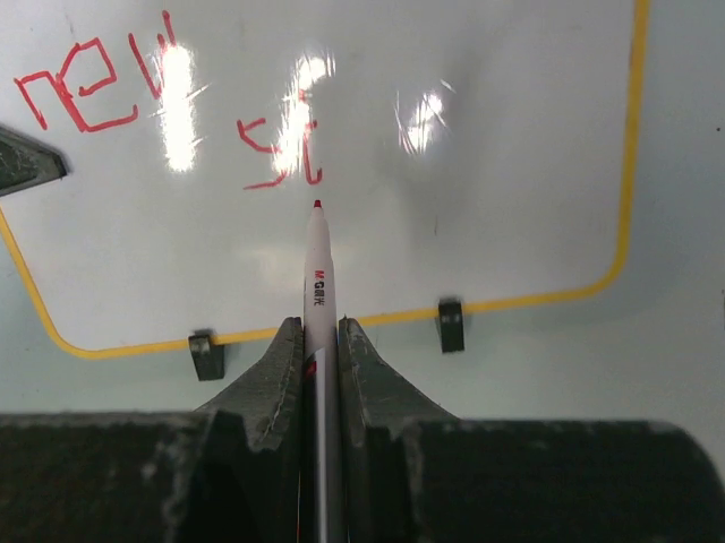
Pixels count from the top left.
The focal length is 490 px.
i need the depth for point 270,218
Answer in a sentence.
Point 270,218 lies at roughly 26.0cm from the camera.
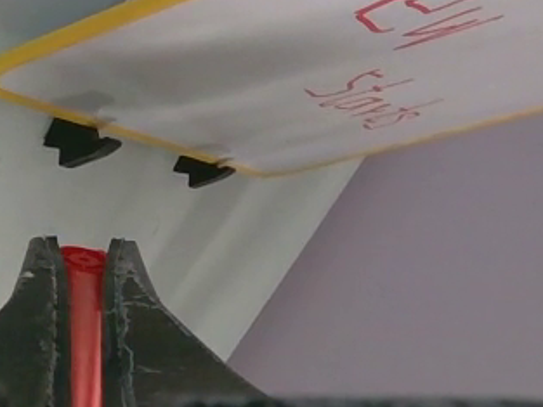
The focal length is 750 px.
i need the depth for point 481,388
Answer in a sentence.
Point 481,388 lies at roughly 85.1cm from the camera.
